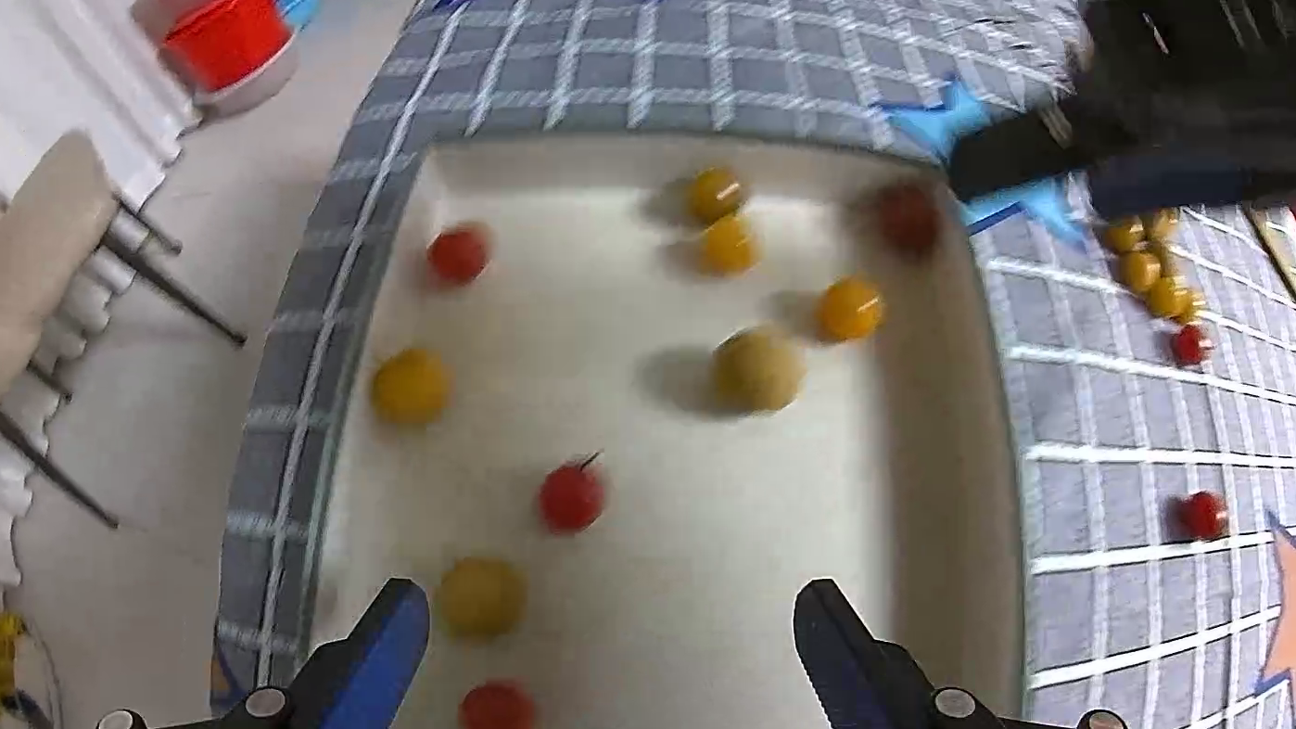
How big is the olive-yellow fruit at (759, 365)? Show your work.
Physical span: about 2.6 cm
Opposite edges: (759, 327), (759, 410)
Span in pixels = 410 - 327 = 83 px
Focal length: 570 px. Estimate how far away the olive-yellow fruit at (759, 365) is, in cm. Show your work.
Depth = focal length * physical span / span in pixels = 570 * 2.6 / 83 = 17.9 cm
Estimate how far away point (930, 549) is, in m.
0.167
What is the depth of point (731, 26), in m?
0.261
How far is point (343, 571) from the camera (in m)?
0.169
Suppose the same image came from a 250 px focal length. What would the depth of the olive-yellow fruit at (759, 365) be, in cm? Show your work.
Depth = focal length * physical span / span in pixels = 250 * 2.6 / 83 = 7.8 cm
